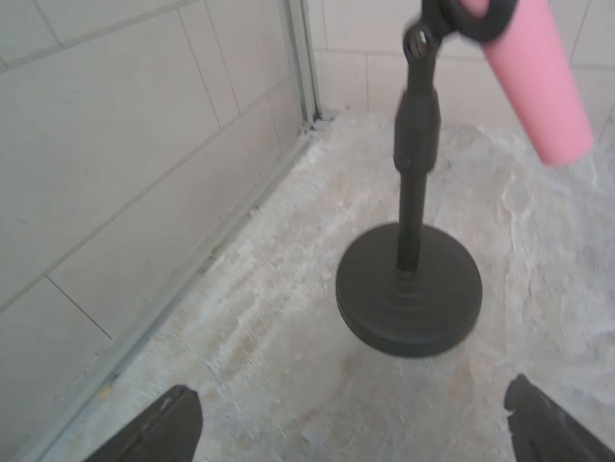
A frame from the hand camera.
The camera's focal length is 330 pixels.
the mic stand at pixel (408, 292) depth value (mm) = 230
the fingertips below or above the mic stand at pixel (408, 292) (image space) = below
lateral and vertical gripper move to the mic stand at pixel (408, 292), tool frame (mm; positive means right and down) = +37, +66
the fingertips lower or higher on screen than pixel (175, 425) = higher
